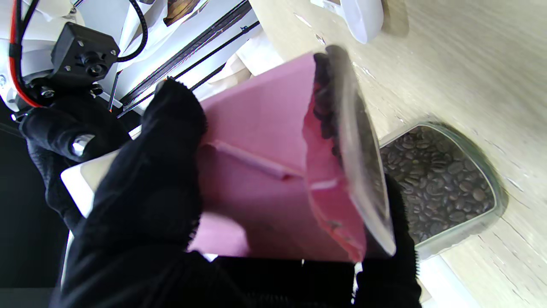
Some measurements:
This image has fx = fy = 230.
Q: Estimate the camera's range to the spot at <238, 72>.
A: 41.9in
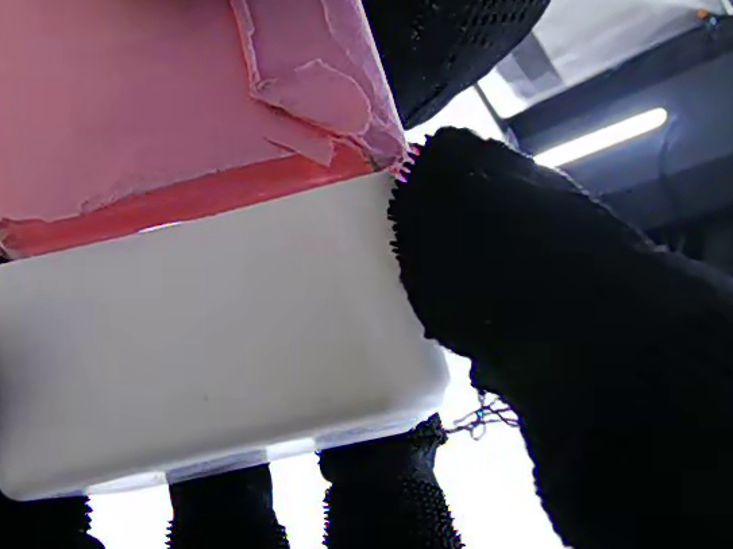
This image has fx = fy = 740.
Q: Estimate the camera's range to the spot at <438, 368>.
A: 3.8in
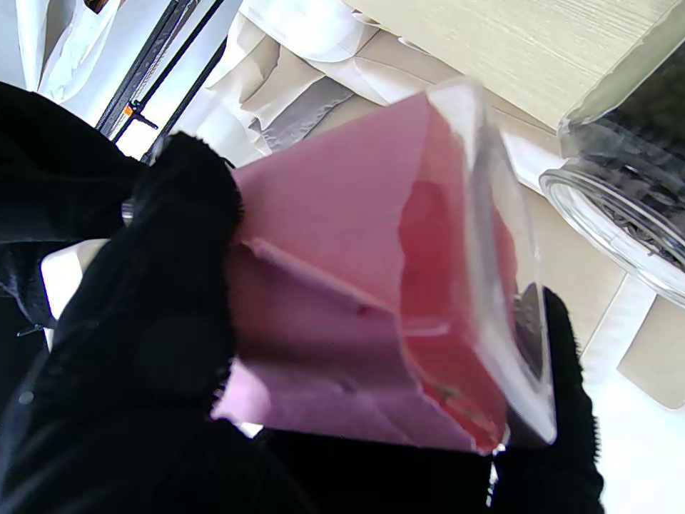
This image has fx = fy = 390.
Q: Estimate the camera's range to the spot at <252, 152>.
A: 35.5in
